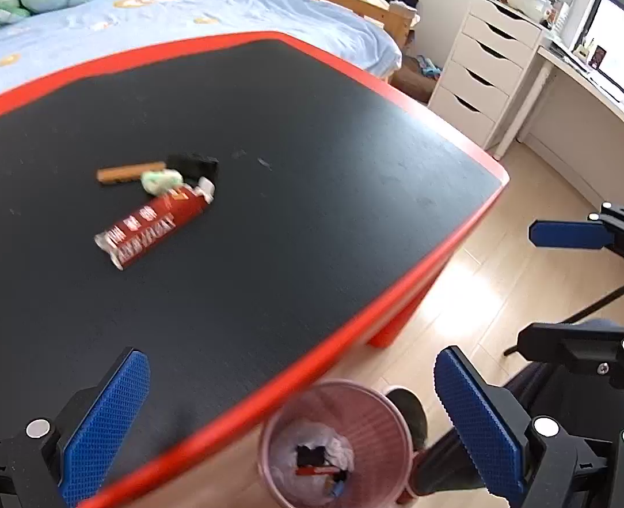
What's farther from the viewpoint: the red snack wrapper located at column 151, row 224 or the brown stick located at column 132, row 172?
brown stick

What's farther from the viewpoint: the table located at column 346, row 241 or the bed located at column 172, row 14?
bed

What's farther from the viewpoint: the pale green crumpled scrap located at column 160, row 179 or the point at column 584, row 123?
point at column 584, row 123

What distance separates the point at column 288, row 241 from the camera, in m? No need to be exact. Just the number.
0.26

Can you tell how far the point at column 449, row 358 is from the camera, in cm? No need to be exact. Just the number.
10

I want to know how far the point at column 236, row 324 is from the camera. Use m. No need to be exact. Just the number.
0.21

